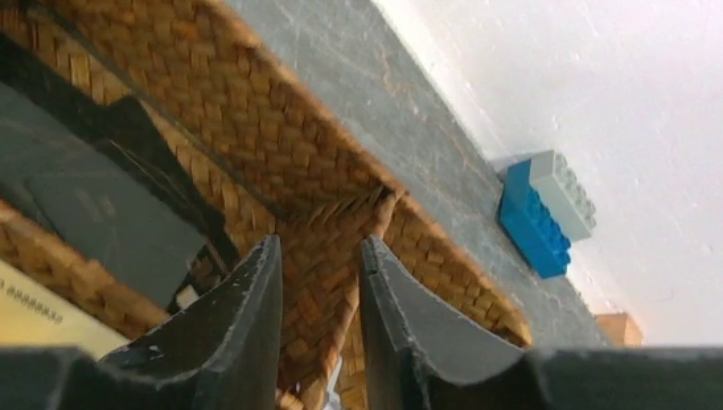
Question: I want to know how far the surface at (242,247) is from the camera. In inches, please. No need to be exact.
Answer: 10 inches

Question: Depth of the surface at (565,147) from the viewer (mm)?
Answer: 425 millimeters

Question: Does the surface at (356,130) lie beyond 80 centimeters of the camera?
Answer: no

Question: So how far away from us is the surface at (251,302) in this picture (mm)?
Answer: 98 millimeters

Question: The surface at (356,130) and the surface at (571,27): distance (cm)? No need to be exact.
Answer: 15 centimeters

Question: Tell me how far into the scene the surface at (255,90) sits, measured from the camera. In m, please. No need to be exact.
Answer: 0.21 meters

